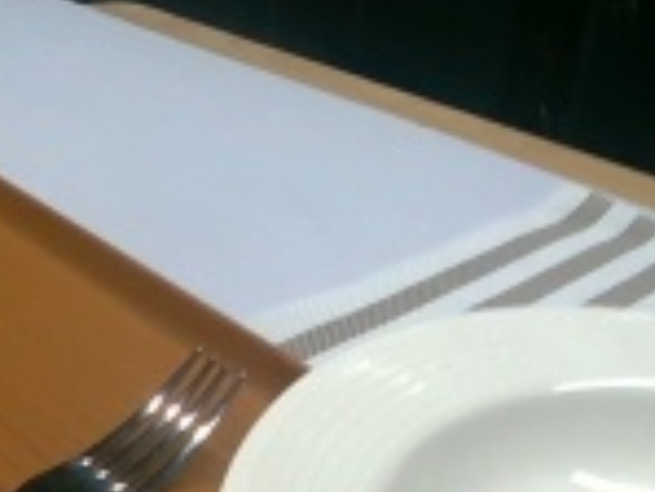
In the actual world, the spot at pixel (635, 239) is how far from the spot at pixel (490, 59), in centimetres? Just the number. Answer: 137.1
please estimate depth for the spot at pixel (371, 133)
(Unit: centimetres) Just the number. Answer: 50.0
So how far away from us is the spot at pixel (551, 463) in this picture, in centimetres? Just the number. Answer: 23.9
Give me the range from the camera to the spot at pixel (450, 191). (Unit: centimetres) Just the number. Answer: 43.9
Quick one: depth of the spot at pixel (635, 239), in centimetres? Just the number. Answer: 41.0
